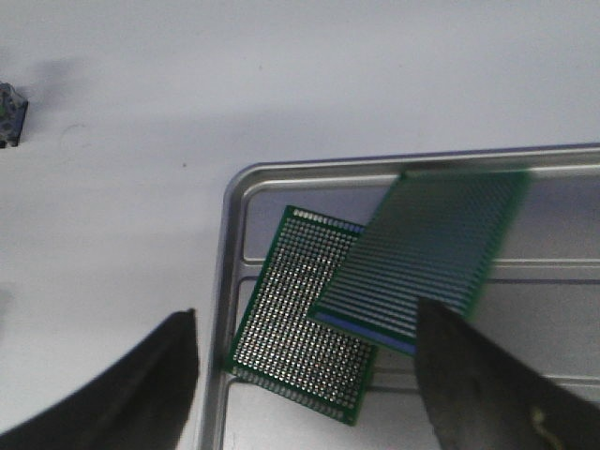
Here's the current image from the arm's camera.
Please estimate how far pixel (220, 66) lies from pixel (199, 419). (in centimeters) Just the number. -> 18.8
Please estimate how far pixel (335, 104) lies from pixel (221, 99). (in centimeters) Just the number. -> 6.6
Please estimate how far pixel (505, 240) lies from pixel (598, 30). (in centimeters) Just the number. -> 11.7
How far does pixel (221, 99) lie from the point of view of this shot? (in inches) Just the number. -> 10.3
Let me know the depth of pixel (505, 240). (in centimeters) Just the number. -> 19.7
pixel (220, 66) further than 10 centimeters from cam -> yes
